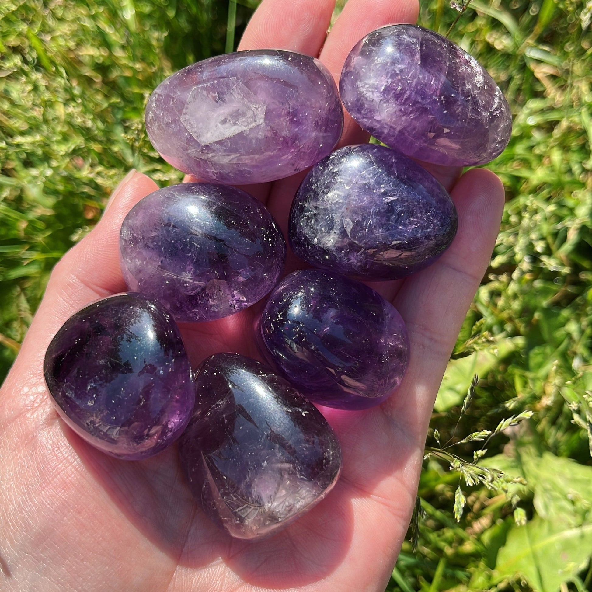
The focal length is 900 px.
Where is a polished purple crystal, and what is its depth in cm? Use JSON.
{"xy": [247, 116], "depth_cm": 20.6}
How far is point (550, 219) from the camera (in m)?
0.245
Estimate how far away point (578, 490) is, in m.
0.227
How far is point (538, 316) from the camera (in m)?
0.240
